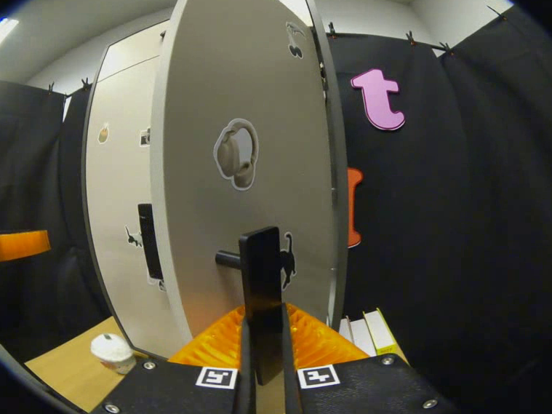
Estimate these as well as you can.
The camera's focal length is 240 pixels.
* **the headphone sticker at (236, 153) distance from viewpoint:** 0.158 m
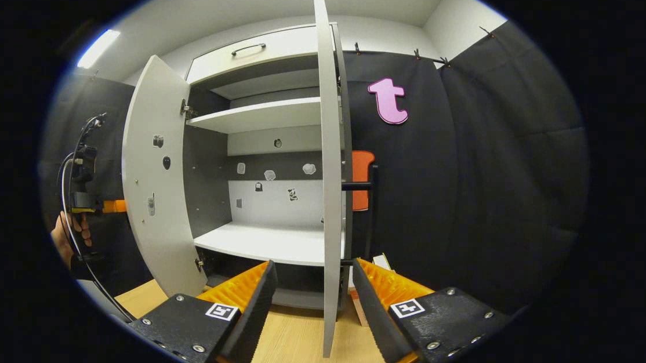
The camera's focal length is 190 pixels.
* **the point at (349, 157) distance from viewpoint:** 0.390 m
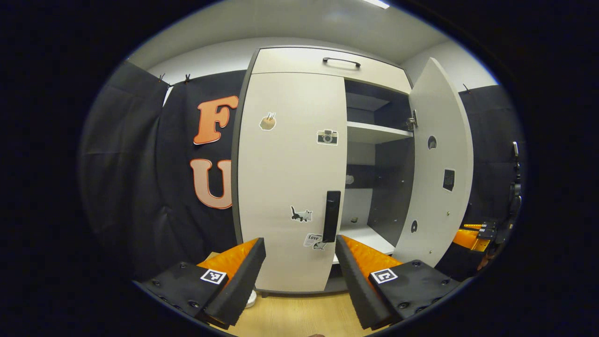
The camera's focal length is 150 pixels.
* **the cat sticker at (302, 214) distance from viewpoint:** 0.341 m
